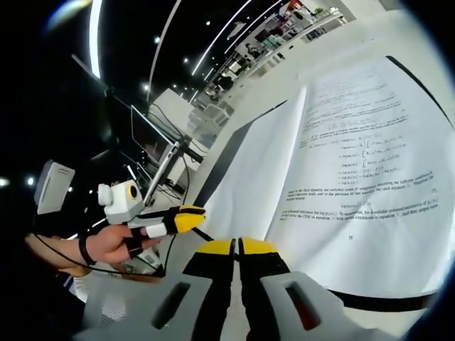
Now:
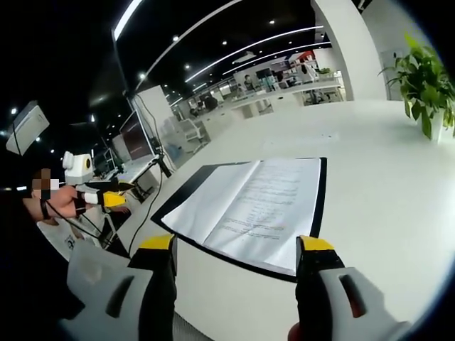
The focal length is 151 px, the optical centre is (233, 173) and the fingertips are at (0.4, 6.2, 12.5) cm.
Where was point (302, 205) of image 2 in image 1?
[425, 115]
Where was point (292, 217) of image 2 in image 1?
[428, 144]
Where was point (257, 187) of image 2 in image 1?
[326, 115]
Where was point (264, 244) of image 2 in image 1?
[411, 231]
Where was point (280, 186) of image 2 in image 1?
[364, 99]
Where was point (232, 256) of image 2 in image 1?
[338, 288]
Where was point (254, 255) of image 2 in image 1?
[398, 273]
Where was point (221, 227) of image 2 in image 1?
[288, 216]
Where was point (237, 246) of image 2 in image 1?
[344, 259]
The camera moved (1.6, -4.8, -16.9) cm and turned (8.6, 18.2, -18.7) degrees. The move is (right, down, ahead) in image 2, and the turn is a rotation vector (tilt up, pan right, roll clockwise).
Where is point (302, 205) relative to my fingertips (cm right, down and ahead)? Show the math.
Match in image 1: (425, 115)
Lens distortion: too large to triangulate
Estimated depth ≈ 25.2 cm
Right of the camera ≈ 12.8 cm
Down from the camera ≈ 5.9 cm
From the fingertips = (right, down, depth) − fingertips = (12.8, 5.9, 25.2) − (0.4, 6.2, 12.5) = (12.4, -0.3, 12.7) cm
Is that point where the fingertips would close? no
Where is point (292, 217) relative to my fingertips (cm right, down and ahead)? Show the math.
Match in image 1: (428, 144)
Lens distortion: too large to triangulate
Estimated depth ≈ 23.9 cm
Right of the camera ≈ 10.2 cm
Down from the camera ≈ 7.6 cm
From the fingertips = (right, down, depth) − fingertips = (10.2, 7.6, 23.9) − (0.4, 6.2, 12.5) = (9.8, 1.4, 11.4) cm
Is that point where the fingertips would close? no
